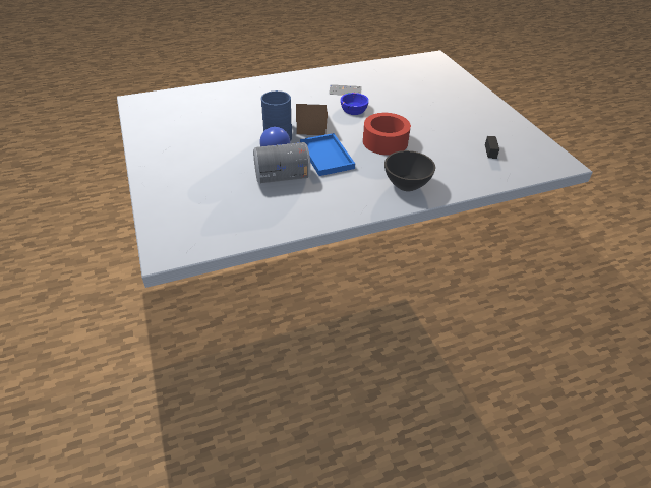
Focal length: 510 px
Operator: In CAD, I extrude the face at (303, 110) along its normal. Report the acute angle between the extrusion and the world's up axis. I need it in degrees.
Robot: 90°
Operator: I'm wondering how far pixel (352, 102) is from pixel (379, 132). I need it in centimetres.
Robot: 22.4 cm
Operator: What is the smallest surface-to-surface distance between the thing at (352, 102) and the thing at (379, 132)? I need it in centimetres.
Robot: 7.7 cm
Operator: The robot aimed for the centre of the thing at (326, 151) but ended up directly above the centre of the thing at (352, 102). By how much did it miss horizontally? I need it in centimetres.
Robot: 22.5 cm
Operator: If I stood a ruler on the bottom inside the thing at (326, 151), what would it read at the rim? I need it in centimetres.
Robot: 1.0 cm
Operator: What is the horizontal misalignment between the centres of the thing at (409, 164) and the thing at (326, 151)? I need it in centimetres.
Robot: 19.6 cm
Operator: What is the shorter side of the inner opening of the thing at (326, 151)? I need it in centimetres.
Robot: 7.3 cm
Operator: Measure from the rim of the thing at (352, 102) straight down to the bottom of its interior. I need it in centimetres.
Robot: 2.1 cm
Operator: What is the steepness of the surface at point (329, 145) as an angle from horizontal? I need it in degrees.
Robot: 1°
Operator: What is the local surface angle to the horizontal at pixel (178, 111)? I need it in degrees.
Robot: 0°
